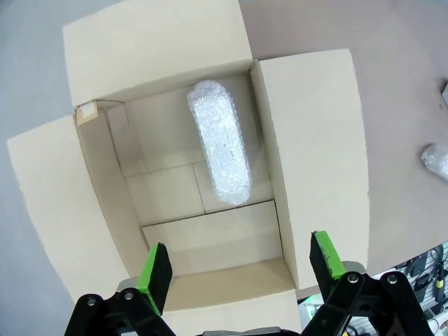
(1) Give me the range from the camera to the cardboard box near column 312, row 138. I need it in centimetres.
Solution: 31.0 centimetres
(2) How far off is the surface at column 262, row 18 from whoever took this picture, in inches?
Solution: 14.5 inches
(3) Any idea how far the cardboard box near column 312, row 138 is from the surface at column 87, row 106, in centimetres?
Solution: 29.1 centimetres
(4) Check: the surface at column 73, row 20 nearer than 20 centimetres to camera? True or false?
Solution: false
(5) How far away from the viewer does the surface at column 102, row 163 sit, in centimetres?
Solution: 36.6 centimetres
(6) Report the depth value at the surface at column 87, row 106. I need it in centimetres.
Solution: 30.0 centimetres
